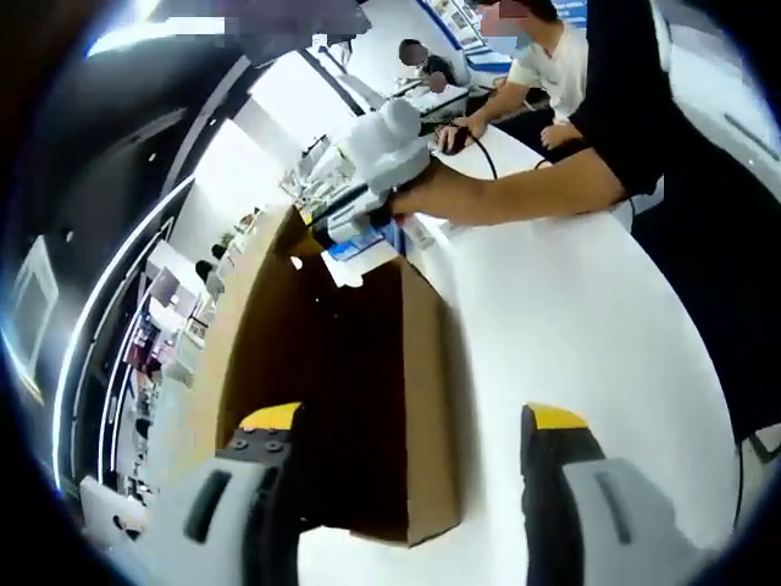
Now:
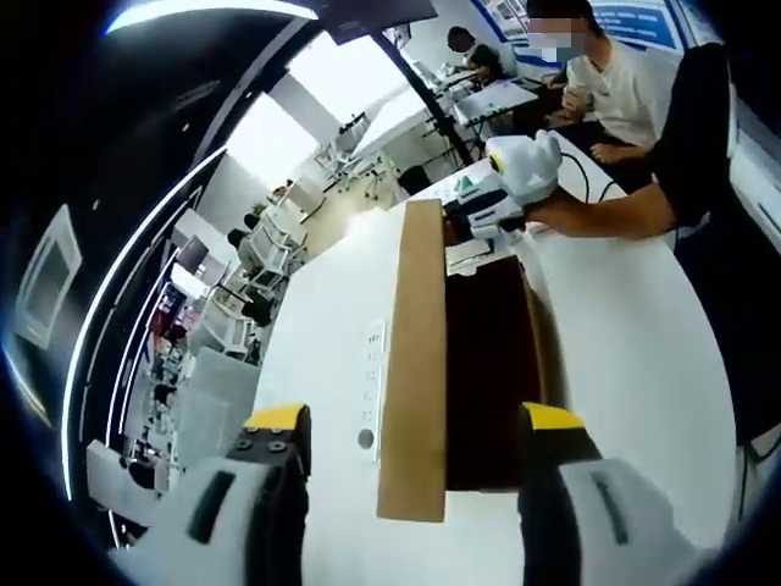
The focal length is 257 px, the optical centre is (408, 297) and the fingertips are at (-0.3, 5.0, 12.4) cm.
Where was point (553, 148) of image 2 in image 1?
[397, 117]
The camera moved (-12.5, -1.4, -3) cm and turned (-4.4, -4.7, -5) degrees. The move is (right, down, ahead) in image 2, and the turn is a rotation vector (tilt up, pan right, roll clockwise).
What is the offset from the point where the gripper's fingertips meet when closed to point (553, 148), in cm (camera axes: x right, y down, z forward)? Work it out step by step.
Same point in image 1: (397, 117)
Lens distortion: too large to triangulate
Estimated depth: about 19.3 cm
Right of the camera: about 14.3 cm
Down from the camera: about -14.7 cm
From the fingertips = (right, down, depth) - fingertips = (14.3, -14.7, 19.3) - (-0.3, 5.0, 12.4) = (14.6, -19.7, 6.9) cm
Between the fingers? no
